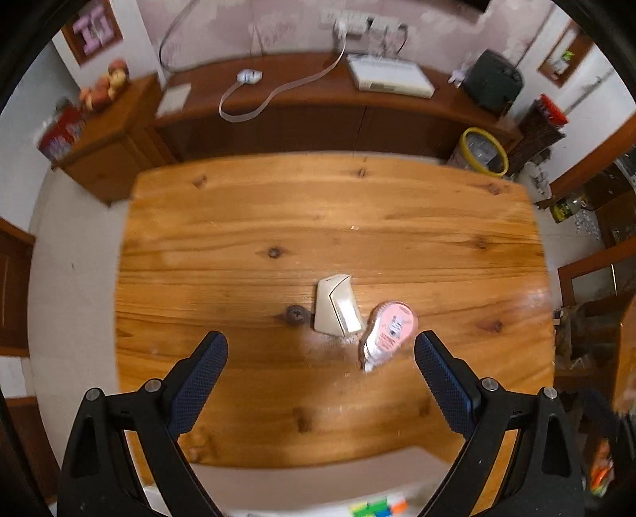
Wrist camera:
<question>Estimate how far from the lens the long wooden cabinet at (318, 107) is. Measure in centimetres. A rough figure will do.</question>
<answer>around 75 centimetres</answer>
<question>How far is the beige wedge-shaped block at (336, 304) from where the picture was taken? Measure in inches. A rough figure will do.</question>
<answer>around 9 inches</answer>
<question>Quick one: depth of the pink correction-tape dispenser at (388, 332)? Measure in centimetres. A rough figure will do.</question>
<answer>around 22 centimetres</answer>
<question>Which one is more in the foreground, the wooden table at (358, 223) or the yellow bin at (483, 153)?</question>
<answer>the wooden table</answer>
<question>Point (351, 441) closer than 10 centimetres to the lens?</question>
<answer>no</answer>
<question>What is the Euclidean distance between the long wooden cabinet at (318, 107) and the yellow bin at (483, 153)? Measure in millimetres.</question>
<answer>around 746 millimetres</answer>
